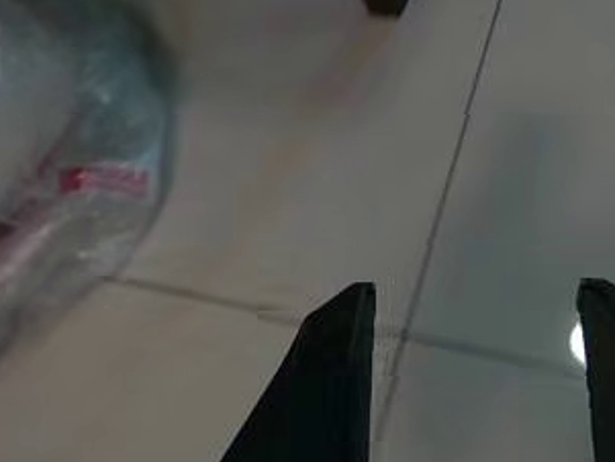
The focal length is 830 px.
more remote of the spot at pixel <172, 197> and the spot at pixel <240, 446> = The spot at pixel <172, 197>.
the spot at pixel <80, 148> camera range = 92.9cm.
the spot at pixel <15, 97> camera depth = 84.7cm.
measured distance the spot at pixel <172, 197> to the spot at pixel <80, 148> = 11.7cm.
